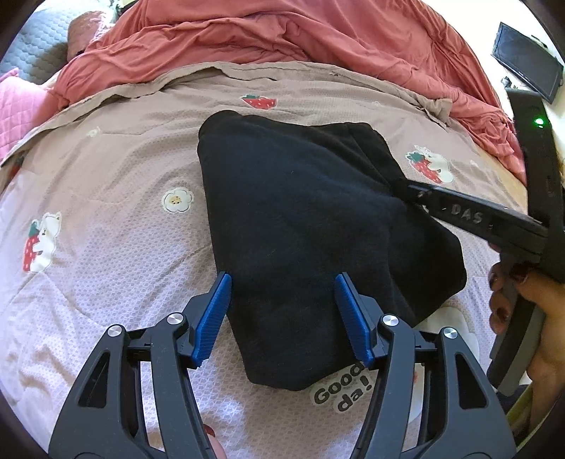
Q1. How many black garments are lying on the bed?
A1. There is one black garment on the bed.

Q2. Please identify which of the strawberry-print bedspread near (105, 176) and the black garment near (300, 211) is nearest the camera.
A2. black garment

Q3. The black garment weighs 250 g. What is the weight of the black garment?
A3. 250 g

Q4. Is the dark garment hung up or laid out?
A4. It is laid out on the bed.

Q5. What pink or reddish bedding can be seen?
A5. pink pillows, coral red blanket

